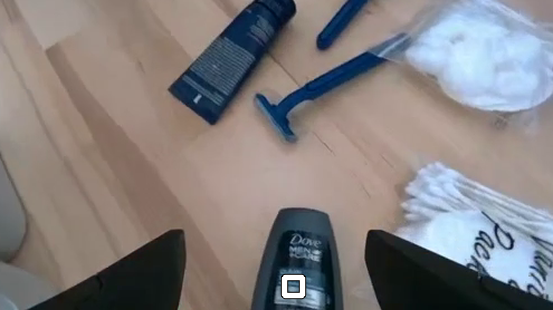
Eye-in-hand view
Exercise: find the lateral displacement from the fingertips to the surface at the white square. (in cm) right 1.2cm
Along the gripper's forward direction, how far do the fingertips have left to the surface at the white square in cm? 4.8cm
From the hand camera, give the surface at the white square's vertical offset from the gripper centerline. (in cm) down 4.7cm
